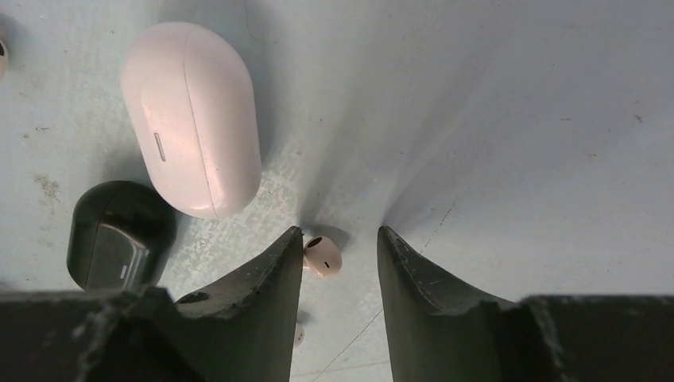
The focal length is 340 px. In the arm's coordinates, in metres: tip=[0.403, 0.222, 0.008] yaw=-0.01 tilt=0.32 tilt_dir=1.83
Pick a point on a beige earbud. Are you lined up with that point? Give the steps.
Beige earbud: pixel (321, 251)
Spot straight below the gripper: (338, 229)
Error right in the image ≈ -0.007 m
Error up in the image ≈ -0.006 m
Image right, in the arm's axes = (cos(yaw), sin(yaw)) = (cos(-0.01), sin(-0.01)) = (1.000, -0.010)
Image up, in the arm's axes = (-sin(yaw), cos(yaw)) = (0.010, 1.000)
Move = error right * image right + error up * image up = -0.007 * (1.000, -0.010) + (-0.006) * (0.010, 1.000) = (-0.007, -0.006) m
Goal = tip + move = (0.403, 0.222) + (-0.007, -0.006) = (0.396, 0.216) m
Length of the move = sqrt((-0.007)^2 + (-0.006)^2) = 0.009 m
Lined up (within 0.02 m)? 0.009 < 0.02, so yes
